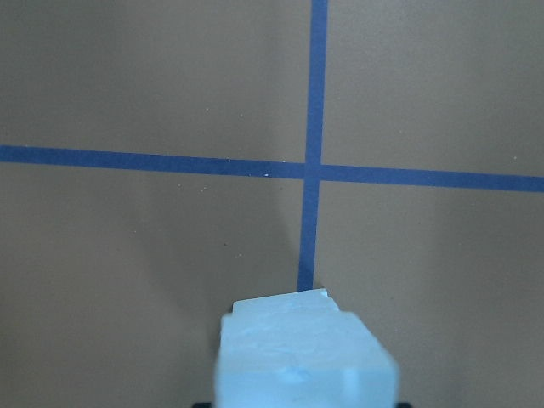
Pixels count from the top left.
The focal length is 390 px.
lens-to-point x=358, y=19 distance: 24.2 centimeters
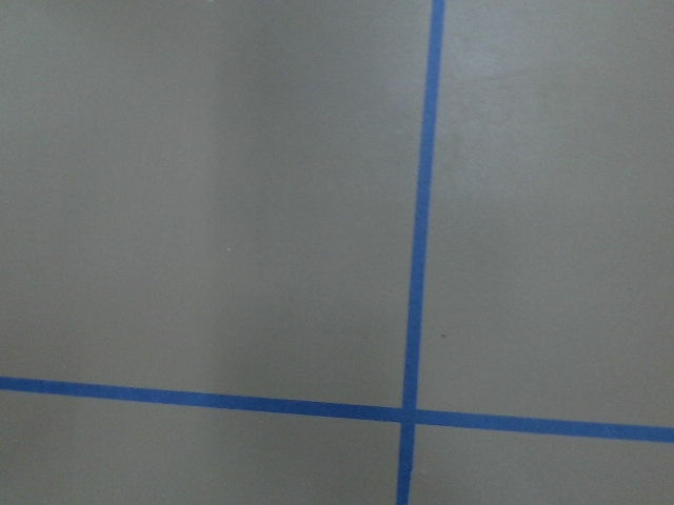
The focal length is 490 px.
lens-to-point x=507, y=361 distance: 33.8 centimeters
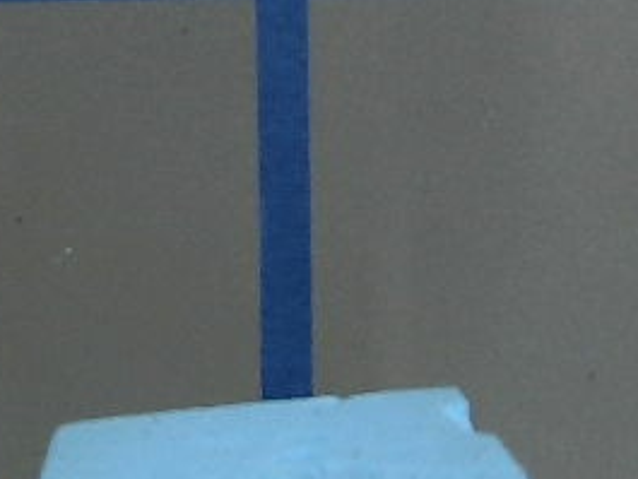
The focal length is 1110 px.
lens-to-point x=30, y=328 distance: 21.6 centimeters
